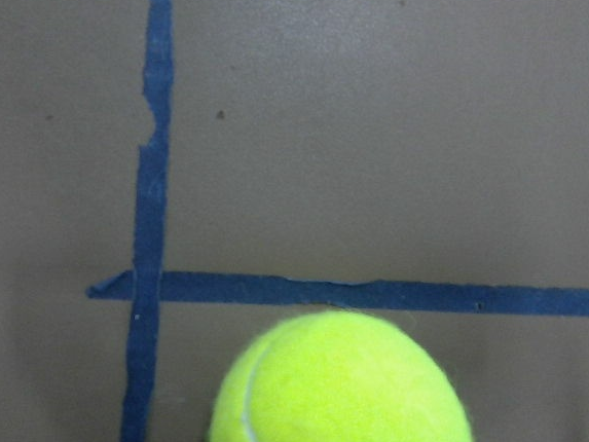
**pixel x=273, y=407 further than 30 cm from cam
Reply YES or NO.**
NO

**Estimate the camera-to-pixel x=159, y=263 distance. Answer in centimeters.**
16 cm

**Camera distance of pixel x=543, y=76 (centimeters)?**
17 cm

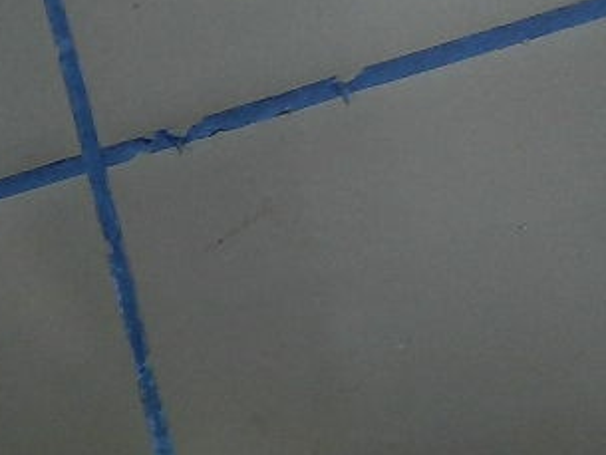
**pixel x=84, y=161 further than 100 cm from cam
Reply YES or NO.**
NO

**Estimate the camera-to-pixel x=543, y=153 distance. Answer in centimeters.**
42 cm

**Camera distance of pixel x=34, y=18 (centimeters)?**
46 cm

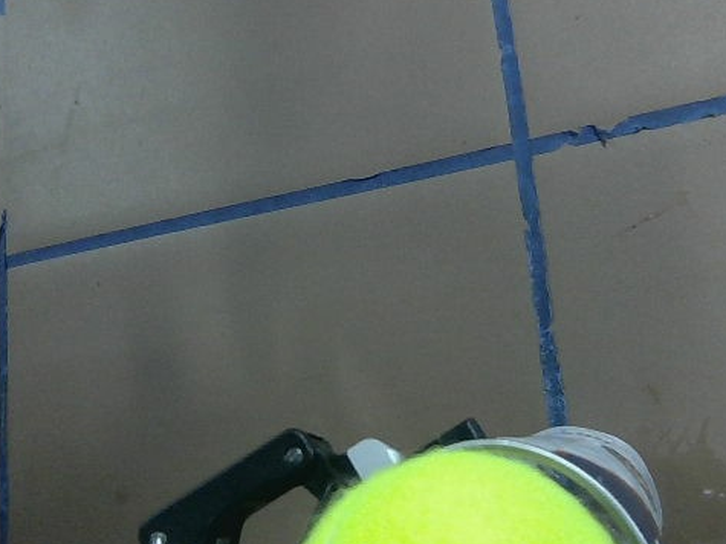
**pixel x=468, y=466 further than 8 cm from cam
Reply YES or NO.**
YES

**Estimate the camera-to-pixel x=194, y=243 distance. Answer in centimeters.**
48 cm

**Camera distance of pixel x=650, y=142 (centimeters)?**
37 cm

